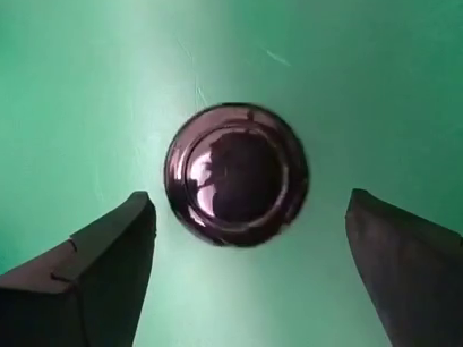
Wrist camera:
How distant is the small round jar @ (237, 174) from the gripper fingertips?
1.2cm
